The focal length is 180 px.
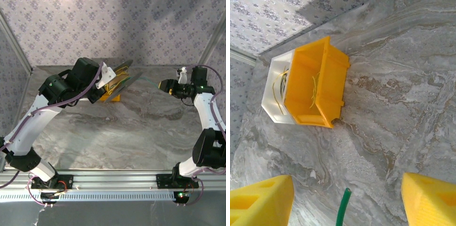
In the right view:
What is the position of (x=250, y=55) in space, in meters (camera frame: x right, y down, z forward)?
(-0.430, -0.270, 0.860)

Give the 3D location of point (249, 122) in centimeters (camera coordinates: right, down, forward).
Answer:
(-37.9, 3.7, 74.4)

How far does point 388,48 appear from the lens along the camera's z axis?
0.360 meters

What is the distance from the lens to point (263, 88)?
0.719 metres

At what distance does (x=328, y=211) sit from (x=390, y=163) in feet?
0.565

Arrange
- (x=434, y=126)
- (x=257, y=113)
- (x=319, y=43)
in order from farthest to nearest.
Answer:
1. (x=257, y=113)
2. (x=319, y=43)
3. (x=434, y=126)

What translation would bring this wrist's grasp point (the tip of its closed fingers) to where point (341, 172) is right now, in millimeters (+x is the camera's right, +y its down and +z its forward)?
(-5, 86, 278)

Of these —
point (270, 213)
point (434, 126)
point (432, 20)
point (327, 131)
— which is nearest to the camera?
point (270, 213)

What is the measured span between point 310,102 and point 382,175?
0.827 feet

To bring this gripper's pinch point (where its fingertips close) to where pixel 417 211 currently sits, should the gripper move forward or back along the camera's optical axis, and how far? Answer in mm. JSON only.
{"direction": "back", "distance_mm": 18}

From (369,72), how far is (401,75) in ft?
0.246

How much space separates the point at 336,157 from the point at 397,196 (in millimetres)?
147

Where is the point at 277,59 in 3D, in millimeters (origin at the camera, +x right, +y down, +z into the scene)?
(-183, -149, 514)

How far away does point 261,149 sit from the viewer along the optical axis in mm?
622

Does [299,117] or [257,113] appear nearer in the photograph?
[299,117]

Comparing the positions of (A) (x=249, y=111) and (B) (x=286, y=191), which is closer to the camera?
(B) (x=286, y=191)

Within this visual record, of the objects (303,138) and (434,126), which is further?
(303,138)

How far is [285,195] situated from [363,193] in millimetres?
272

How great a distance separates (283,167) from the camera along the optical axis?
20.25 inches

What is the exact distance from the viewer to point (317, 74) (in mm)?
482

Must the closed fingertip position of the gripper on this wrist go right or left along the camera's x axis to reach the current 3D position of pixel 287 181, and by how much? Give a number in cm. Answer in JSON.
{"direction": "left", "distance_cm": 2.9}

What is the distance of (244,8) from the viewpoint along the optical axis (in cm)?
54.9

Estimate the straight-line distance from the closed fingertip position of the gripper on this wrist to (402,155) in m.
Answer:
0.225

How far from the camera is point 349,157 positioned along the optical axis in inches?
14.42

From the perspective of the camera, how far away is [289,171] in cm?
49.2

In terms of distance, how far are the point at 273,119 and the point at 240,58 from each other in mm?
497

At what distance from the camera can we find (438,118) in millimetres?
271
